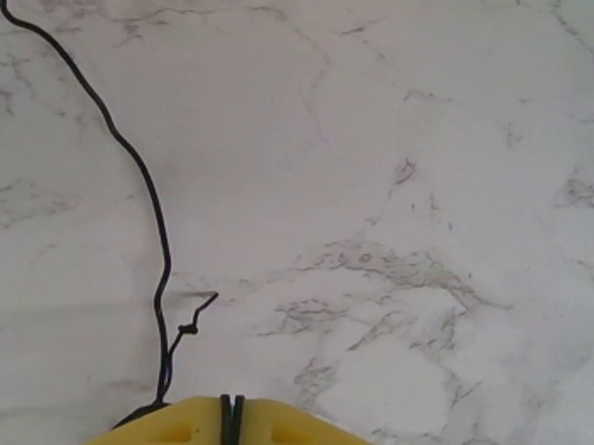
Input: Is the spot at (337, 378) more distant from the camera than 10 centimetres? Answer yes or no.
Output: Yes
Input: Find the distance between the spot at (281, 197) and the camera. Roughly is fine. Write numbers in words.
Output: Twenty-nine centimetres
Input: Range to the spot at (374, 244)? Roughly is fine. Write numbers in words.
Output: Thirty centimetres
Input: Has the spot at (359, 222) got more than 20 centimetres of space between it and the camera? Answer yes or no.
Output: Yes
